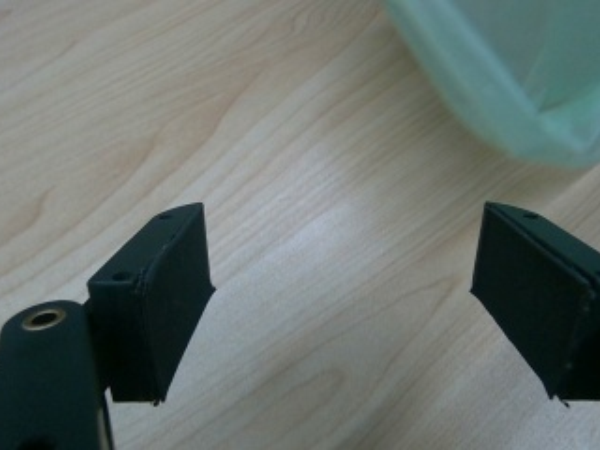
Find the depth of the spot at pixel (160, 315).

7.7 centimetres

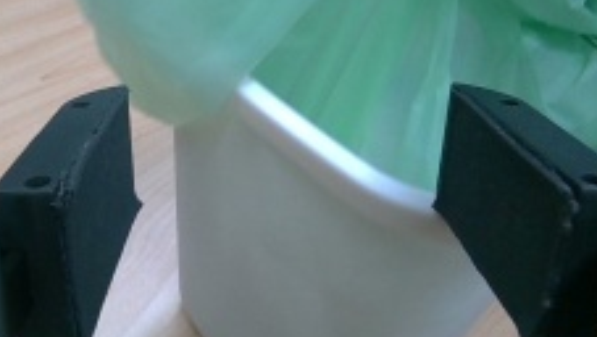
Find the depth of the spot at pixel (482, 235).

9.6 centimetres

